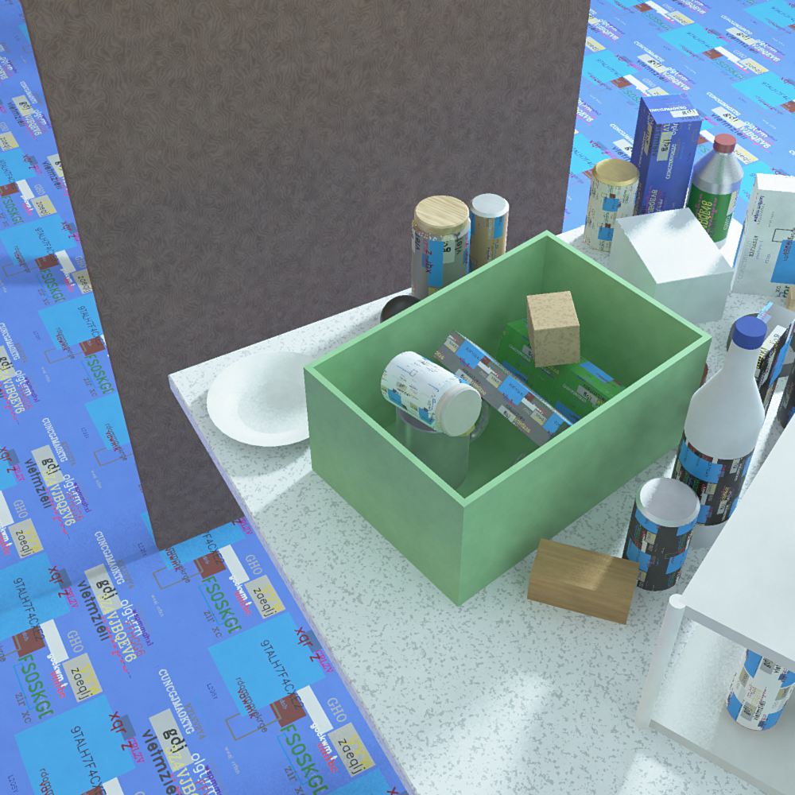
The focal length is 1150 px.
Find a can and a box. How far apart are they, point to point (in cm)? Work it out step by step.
Can: at (661, 532), depth ≈ 117.7 cm
Box: at (502, 389), depth ≈ 128.8 cm
Gap in the image plane ≈ 21.3 cm
Depth gap = 128.8 − 117.7 = 11.1 cm
Total distance = √(gap in the image plane² + depth gap²) = √(21.3² + 11.1²) = 24.0 cm
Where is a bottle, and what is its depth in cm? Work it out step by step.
Pixel: (715, 188)
Edge pixels: (690, 182), (737, 194)
Apparent size = √((737 − 690)² + (194 − 182)²) = 49 px
True size ≈ 6.8 cm
Depth = focal length × true size / apparent size = 1150 × 6.8 / 49 = 159.6 cm
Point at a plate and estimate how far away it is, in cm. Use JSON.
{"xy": [261, 399], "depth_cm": 145.7}
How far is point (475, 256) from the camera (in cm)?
156.6
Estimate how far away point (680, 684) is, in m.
1.16
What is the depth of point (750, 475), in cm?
137.0
